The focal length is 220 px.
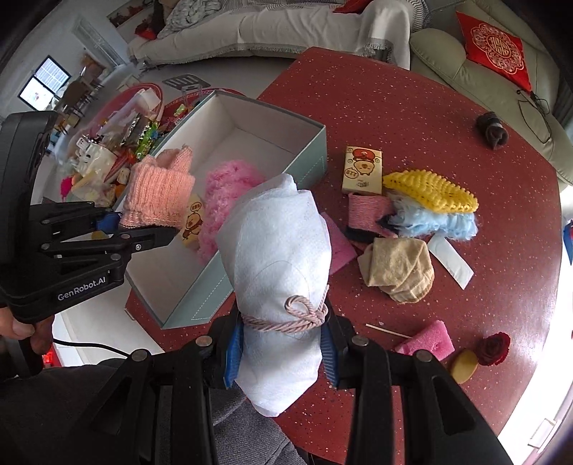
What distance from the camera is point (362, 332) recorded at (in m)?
0.24

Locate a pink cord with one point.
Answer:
(303, 314)

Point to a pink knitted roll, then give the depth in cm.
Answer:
(366, 211), 23.1 cm

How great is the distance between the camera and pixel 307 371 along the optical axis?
0.10 metres

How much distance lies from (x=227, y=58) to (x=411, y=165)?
1847mm

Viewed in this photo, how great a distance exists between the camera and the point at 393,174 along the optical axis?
0.730 feet

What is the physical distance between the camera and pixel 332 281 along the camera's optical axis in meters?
0.27

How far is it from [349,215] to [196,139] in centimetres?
26.9

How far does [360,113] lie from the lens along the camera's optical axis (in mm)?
320

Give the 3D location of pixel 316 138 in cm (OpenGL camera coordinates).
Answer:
(3.7, 11.2, -21.1)

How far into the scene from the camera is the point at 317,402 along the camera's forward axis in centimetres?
23.1

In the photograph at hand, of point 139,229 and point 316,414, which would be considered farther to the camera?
point 316,414

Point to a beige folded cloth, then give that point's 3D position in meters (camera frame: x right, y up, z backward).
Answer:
[397,268], at (0.118, -0.025, -0.200)

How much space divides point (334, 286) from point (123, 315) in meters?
1.30

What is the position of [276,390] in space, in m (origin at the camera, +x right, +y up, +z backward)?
(-0.003, -0.076, -0.096)

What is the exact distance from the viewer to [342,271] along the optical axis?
26.8 centimetres

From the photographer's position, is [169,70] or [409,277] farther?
[169,70]

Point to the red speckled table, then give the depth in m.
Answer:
(411, 107), 0.302 m

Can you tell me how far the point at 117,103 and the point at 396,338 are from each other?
1650mm

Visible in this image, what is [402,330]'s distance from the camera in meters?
0.23
